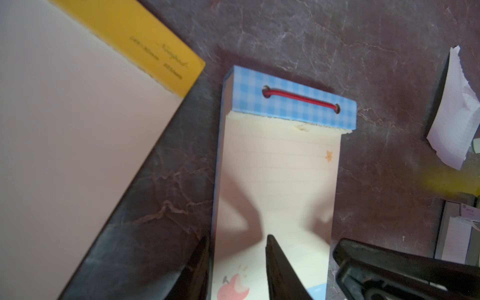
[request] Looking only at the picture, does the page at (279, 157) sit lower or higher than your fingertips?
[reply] In the picture, the page at (279, 157) appears higher than the fingertips.
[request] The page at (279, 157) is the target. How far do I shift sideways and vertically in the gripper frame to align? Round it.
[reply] It's 2 cm right and 4 cm up in the gripper's frame.
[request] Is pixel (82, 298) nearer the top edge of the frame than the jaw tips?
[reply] No.
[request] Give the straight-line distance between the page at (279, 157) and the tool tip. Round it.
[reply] Around 5 cm to the page at (279, 157).
